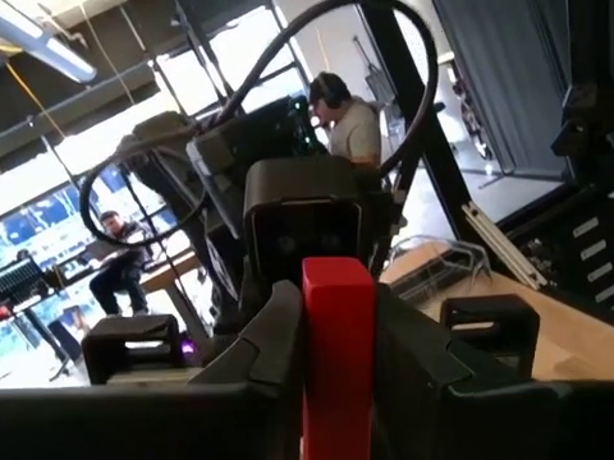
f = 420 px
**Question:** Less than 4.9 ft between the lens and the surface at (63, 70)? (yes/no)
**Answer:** No

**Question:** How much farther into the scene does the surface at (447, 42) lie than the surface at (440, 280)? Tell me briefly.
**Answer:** Roughly 7.6 ft.

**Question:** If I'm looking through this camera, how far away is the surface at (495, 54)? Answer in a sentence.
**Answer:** Its depth is about 8.4 ft.

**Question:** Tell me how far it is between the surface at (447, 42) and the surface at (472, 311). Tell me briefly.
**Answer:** Just about 10.6 ft.

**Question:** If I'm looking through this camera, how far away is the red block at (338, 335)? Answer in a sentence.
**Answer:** The camera is 0.3 ft from the red block at (338, 335).

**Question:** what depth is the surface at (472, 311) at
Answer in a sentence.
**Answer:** It's roughly 0.5 ft from the lens.

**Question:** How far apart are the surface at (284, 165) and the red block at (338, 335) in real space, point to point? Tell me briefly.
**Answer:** Around 0.4 ft, point to point.

